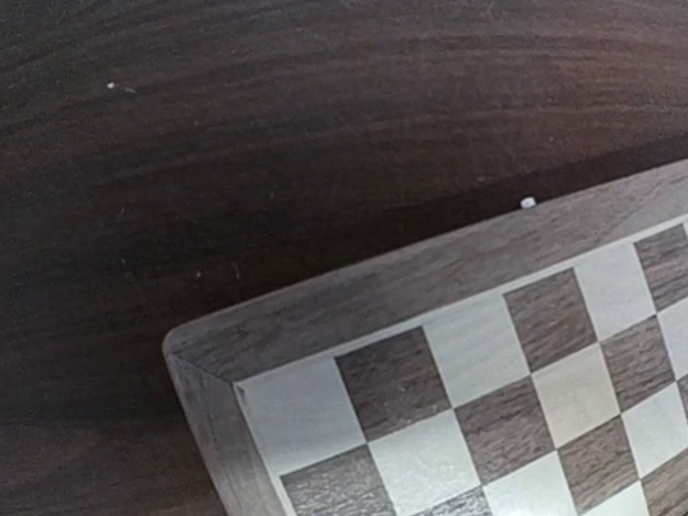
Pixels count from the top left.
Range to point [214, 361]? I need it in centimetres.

16

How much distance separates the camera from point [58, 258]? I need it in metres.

0.18

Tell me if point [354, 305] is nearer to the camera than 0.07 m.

no

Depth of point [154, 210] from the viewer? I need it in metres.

0.19

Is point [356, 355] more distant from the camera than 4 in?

yes

